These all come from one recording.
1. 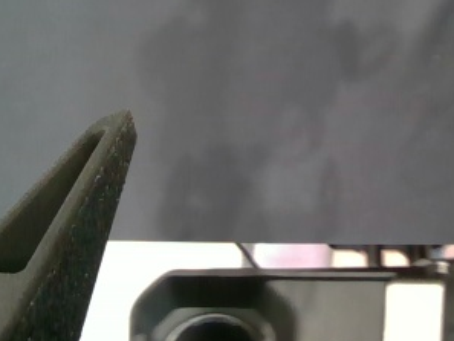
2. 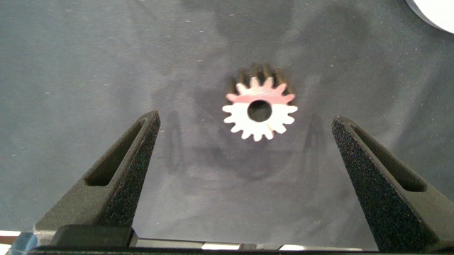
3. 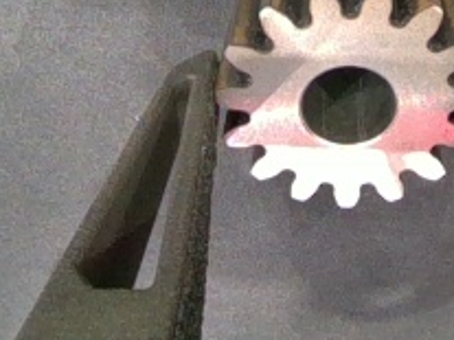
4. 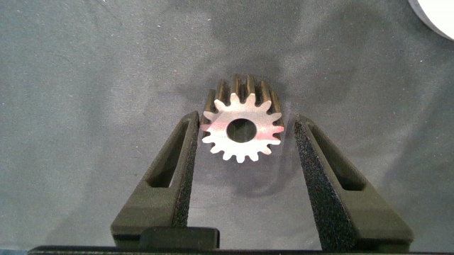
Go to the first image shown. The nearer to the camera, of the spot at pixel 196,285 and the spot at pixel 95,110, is the spot at pixel 95,110.
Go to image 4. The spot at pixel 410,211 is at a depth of 0.184 m.
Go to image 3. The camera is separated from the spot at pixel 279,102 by 0.112 m.
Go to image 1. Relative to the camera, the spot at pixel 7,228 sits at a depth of 0.088 m.
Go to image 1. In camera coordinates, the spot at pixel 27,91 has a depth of 0.323 m.
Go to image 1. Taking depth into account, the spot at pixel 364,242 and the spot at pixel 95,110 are 0.218 m apart.
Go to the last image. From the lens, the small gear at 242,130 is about 0.122 m away.
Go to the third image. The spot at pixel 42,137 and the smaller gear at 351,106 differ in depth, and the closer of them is the smaller gear at 351,106.
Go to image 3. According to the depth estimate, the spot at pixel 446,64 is 0.105 m from the camera.
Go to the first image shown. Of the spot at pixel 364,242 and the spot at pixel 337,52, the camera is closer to the spot at pixel 337,52.
